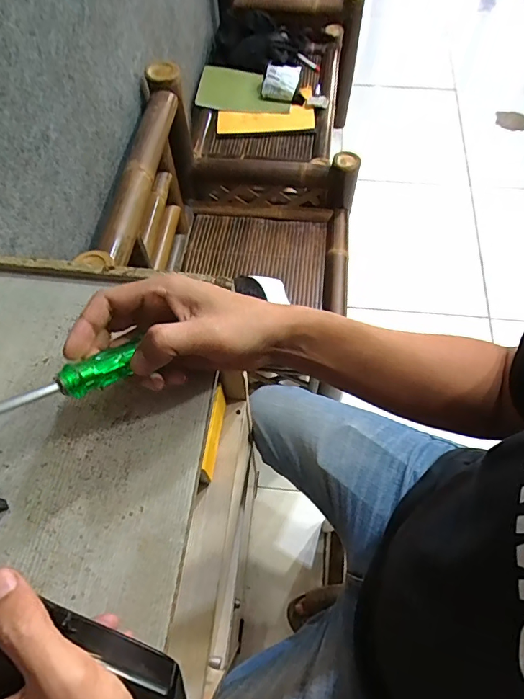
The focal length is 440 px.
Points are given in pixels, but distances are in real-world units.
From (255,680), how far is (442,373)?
48.8cm

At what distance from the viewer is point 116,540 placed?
31.1 cm

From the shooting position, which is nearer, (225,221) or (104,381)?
(104,381)

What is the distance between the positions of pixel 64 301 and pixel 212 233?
84.8 centimetres

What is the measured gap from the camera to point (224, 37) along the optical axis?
4.633 feet

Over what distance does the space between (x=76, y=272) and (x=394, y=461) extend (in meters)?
0.48

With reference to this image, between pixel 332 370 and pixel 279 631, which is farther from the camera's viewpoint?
pixel 279 631

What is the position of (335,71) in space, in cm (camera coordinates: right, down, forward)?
(27.7, -105.3, 166.9)

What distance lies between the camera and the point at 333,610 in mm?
578

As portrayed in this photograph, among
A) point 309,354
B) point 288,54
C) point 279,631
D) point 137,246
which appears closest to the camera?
point 309,354

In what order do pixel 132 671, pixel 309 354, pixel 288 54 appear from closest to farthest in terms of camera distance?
pixel 132 671 → pixel 309 354 → pixel 288 54

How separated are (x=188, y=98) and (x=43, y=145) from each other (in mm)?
819

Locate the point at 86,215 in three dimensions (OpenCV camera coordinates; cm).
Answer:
(-32.2, -24.4, 80.4)

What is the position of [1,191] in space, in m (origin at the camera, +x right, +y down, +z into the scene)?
(-0.344, -0.209, 0.582)

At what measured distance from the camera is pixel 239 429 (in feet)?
2.09

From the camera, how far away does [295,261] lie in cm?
117.3

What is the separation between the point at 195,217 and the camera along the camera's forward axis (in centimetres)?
122.3

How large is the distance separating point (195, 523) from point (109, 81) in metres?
0.81

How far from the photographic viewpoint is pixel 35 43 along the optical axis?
62.6 cm

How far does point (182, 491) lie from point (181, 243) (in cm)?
94.7

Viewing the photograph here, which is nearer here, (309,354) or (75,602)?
(75,602)

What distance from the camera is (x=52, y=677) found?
8.22 inches

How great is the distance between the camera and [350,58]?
1.84 metres
